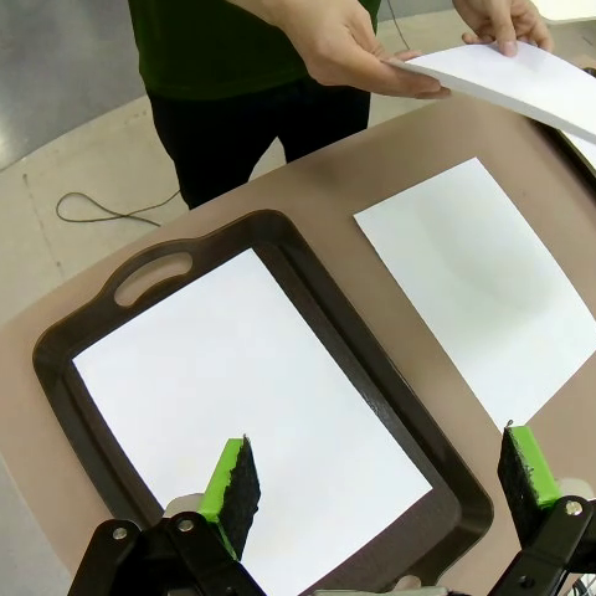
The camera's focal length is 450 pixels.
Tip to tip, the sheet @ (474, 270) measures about 29.4 centimetres.
